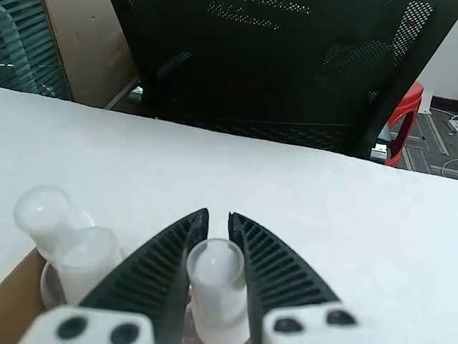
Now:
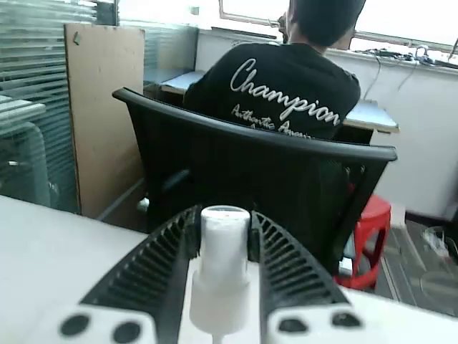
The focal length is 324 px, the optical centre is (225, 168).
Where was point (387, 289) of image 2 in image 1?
hidden
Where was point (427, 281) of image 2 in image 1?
[449, 168]
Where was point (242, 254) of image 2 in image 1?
moved
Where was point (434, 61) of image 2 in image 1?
out of view
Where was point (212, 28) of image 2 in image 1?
out of view
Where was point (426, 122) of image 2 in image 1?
out of view
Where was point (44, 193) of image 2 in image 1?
[27, 89]
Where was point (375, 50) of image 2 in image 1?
out of view
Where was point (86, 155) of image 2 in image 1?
[69, 41]
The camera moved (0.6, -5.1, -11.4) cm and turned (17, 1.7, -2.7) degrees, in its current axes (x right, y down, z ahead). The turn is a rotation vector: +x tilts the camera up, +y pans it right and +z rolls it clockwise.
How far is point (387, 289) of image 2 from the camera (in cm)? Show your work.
Match in image 1: hidden, so can't triangulate
Depth ≈ 152.9 cm
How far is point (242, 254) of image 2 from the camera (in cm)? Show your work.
Match in image 1: it moved, so can't triangulate
Depth ≈ 13.3 cm
